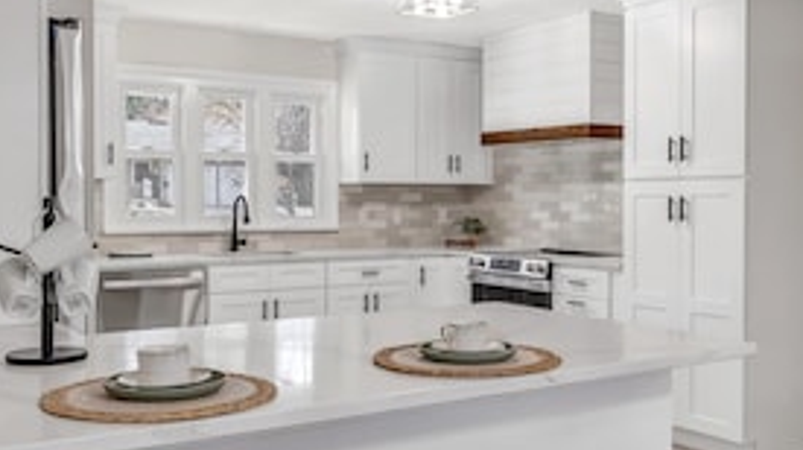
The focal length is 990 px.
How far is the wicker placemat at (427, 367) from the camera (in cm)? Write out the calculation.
Edge pixels: (372, 361), (560, 362)
Actual span ≈ 39.6 cm
Apparent span = √((560 − 372)² + (362 − 361)²) = 188 px
Distance from the camera = focal length × actual span / apparent span = 990 × 39.6 / 188 = 208.5 cm
